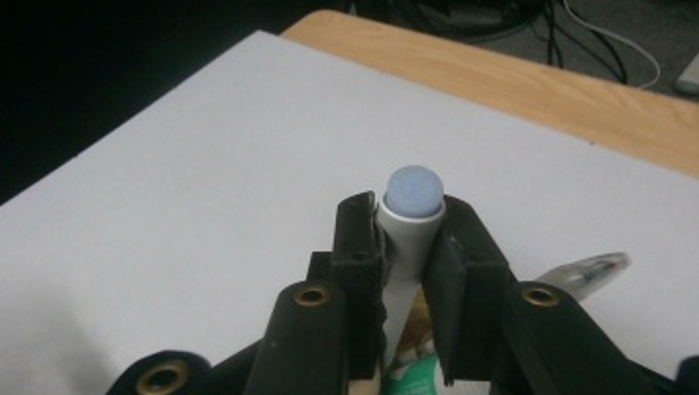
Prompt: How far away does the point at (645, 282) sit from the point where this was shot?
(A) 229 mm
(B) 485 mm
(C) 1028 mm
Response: A

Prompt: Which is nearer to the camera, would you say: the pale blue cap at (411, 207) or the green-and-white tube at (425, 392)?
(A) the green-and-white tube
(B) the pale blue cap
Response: B

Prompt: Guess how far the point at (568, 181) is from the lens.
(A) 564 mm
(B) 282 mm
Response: B

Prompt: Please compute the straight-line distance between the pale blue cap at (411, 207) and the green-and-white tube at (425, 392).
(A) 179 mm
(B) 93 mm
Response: B

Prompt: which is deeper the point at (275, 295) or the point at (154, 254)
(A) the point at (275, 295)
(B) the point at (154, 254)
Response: B

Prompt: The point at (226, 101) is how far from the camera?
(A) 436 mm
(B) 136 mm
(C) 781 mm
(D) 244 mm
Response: A

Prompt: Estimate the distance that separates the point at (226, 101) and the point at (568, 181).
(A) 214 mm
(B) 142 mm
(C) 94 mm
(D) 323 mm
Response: D

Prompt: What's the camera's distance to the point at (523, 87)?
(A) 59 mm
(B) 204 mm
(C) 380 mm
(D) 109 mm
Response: C

